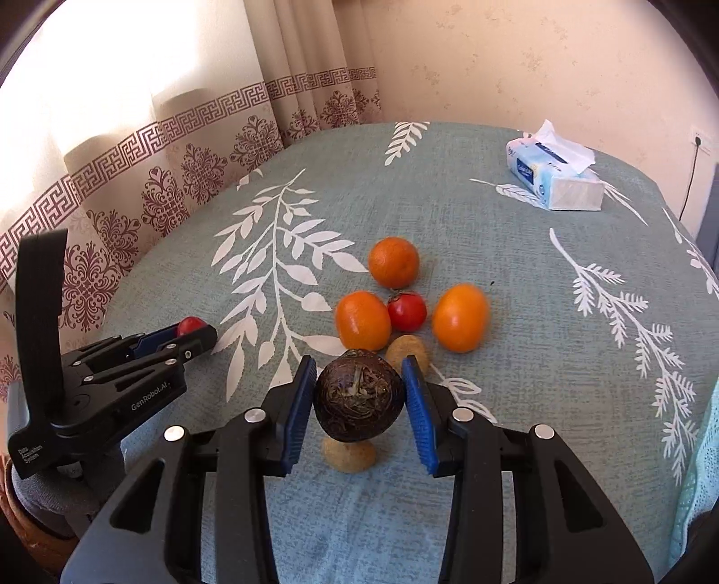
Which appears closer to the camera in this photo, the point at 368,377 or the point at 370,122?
the point at 368,377

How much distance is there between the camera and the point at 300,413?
86 millimetres

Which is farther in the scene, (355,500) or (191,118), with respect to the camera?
(191,118)

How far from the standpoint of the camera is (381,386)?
0.10 meters

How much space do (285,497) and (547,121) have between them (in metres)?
0.48

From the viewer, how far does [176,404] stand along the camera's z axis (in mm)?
167

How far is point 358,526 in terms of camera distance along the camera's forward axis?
104 mm

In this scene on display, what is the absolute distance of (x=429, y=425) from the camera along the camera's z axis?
7.4cm

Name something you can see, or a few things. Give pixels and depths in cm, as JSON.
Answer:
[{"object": "mandarin", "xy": [393, 262], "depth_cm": 19.4}, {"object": "small tan fruit", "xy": [349, 455], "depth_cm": 11.9}, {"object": "tissue pack", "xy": [555, 180], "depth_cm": 22.0}]

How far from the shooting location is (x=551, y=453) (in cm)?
5.2

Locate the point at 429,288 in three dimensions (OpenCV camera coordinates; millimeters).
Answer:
(56, -5, 208)

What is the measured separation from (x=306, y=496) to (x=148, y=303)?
0.26 metres

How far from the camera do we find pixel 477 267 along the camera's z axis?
0.697 feet

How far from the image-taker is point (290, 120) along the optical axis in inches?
21.06

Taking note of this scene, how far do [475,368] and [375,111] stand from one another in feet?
3.52

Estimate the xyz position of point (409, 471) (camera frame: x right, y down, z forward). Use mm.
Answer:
(28, 93, 123)

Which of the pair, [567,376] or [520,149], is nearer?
[567,376]

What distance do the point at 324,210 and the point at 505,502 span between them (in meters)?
0.32
